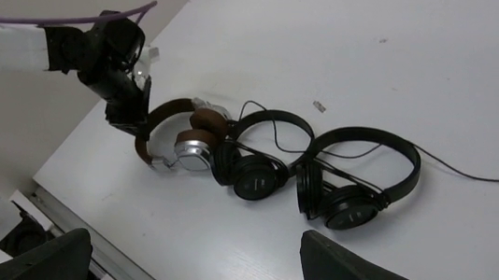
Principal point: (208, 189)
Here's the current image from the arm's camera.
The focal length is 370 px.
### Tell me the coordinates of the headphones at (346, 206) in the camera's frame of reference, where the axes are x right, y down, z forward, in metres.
(0.163, 0.020, 0.433)

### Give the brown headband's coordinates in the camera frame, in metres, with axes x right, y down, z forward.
(-0.075, -0.157, 0.714)

